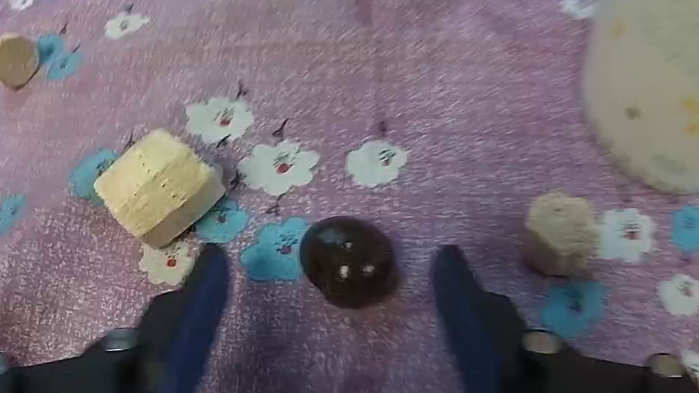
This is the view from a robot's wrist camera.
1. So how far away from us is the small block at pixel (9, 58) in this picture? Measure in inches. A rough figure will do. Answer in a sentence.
The small block at pixel (9, 58) is at a depth of 8 in.
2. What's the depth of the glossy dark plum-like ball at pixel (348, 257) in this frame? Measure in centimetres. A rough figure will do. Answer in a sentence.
In this image, the depth of the glossy dark plum-like ball at pixel (348, 257) is roughly 12 cm.
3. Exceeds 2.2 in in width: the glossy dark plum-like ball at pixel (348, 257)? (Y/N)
N.
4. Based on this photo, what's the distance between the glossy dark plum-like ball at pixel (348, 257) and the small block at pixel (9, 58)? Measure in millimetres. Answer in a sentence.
The actual distance between the glossy dark plum-like ball at pixel (348, 257) and the small block at pixel (9, 58) is close to 201 mm.
